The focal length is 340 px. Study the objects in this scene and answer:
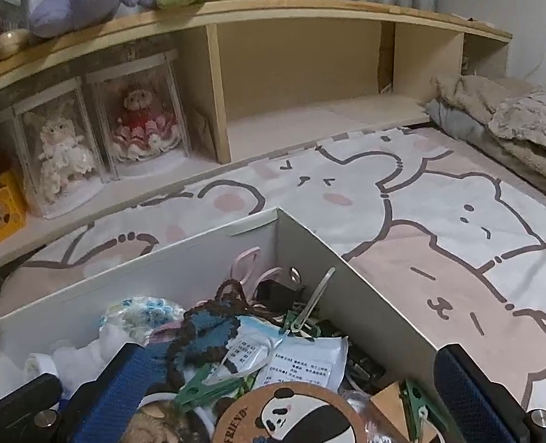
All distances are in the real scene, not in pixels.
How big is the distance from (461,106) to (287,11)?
0.50 meters

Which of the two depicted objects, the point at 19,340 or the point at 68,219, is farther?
the point at 68,219

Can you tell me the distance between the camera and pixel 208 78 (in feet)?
1.64

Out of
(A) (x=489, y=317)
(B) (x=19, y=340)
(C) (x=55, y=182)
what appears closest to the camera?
(B) (x=19, y=340)

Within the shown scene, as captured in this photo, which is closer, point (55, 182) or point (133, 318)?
point (133, 318)

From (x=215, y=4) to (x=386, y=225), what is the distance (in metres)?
0.42

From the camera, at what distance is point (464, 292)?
0.38 m

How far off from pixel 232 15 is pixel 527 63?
1010 mm

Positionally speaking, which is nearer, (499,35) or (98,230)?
(98,230)

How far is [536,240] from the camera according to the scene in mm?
434

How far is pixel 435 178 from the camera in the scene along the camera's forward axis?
22.99 inches

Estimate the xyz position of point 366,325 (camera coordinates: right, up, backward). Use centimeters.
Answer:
(7.5, -8.3, -25.4)

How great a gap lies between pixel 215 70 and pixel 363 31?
0.61 m

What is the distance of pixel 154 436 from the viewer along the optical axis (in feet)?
0.56

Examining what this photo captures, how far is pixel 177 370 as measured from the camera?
216 millimetres

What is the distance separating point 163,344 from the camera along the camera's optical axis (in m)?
0.23

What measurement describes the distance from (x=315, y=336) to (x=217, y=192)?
31.8cm

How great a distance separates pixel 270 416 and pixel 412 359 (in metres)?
0.11

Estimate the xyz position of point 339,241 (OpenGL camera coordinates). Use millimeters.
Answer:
(91, -27, -451)

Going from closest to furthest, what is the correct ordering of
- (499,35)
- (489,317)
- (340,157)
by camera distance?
(489,317) < (340,157) < (499,35)

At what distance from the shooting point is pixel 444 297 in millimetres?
372

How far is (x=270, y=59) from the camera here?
2.559 feet

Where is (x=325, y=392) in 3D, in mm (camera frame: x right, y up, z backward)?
(35, -114, -203)
